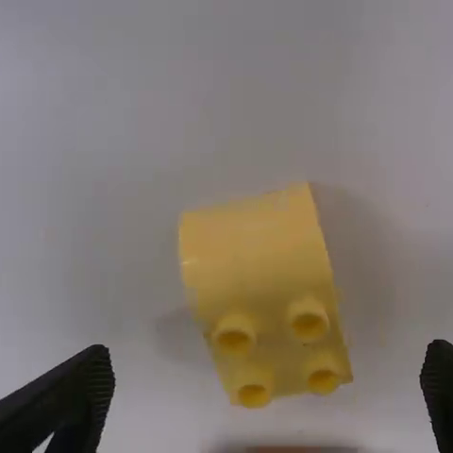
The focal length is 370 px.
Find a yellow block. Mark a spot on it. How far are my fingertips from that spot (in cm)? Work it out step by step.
Where the fingertips would meet: at (268, 363), depth ≈ 9.5 cm
Yellow block: at (263, 274), depth ≈ 7.9 cm
Ahead = object depth - fingertip depth = 7.9 - 9.5 = -1.6 cm
Right of the fingertips ≈ -0.1 cm
Down from the fingertips ≈ -2.5 cm
Total distance = √(ahead² + right² + down²) = √((-1.6)² + (-0.1)² + (-2.5)²) = 3.0 cm
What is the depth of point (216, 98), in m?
0.085
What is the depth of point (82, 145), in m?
0.088
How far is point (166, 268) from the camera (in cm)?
10.3
